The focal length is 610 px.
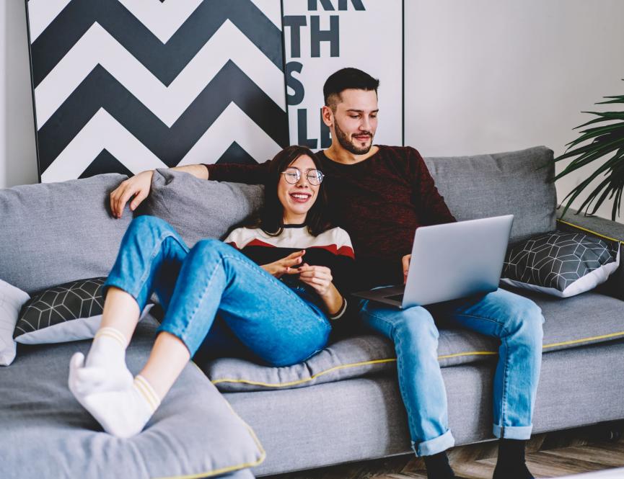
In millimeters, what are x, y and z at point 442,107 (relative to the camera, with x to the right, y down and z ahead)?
(622, -629, 2898)

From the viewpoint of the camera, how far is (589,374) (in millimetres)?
1882

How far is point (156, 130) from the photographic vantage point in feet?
8.17

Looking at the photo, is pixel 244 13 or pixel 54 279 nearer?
pixel 54 279

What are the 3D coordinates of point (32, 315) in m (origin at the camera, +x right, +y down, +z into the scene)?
(-0.79, 0.21, 1.72)

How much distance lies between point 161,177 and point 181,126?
17.8 inches

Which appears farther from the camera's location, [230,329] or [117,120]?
[117,120]

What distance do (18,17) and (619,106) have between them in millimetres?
2751

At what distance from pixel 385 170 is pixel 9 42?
1.55 m

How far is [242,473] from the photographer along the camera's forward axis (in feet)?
4.20

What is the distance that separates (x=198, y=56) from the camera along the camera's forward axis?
8.18ft

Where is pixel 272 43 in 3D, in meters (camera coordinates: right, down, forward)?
(-0.17, -0.83, 2.56)

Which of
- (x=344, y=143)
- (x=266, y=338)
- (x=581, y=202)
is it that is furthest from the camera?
(x=581, y=202)

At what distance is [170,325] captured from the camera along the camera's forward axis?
134cm

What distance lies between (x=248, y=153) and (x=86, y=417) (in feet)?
4.92

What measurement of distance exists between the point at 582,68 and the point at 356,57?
3.89 feet

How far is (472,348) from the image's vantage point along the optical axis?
181cm

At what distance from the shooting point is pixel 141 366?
5.09 ft

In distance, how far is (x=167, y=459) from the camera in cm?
121

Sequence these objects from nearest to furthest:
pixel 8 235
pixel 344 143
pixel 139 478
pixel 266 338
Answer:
pixel 139 478 → pixel 266 338 → pixel 8 235 → pixel 344 143

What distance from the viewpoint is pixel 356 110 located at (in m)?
2.24

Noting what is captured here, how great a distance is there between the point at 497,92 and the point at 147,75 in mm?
1641
